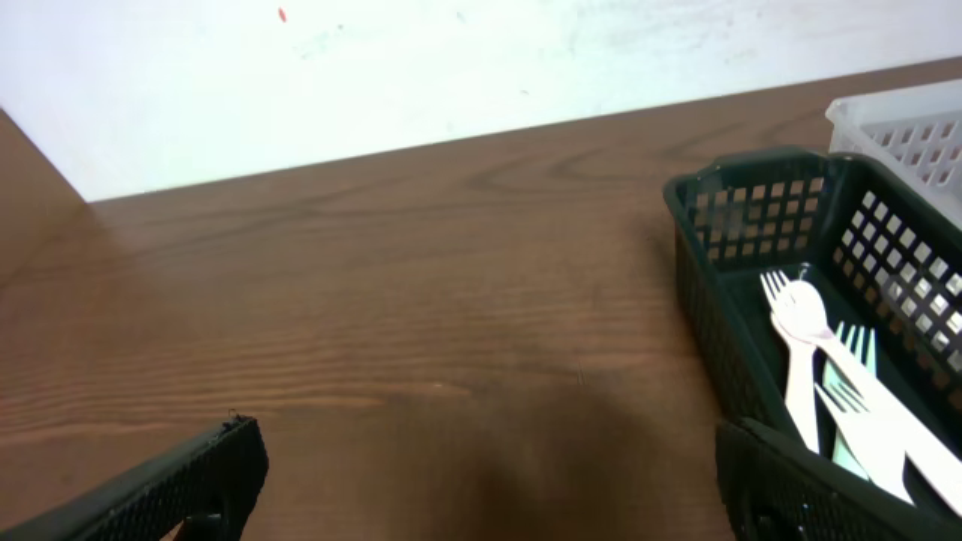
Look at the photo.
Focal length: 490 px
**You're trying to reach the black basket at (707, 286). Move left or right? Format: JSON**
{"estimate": "right"}

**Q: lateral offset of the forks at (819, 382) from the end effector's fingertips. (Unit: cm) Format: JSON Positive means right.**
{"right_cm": 19.6}

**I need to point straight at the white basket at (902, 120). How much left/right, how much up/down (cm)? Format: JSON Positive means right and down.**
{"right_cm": 29.8, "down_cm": -1.7}

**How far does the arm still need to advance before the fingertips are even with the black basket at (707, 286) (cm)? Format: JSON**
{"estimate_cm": 16.6}

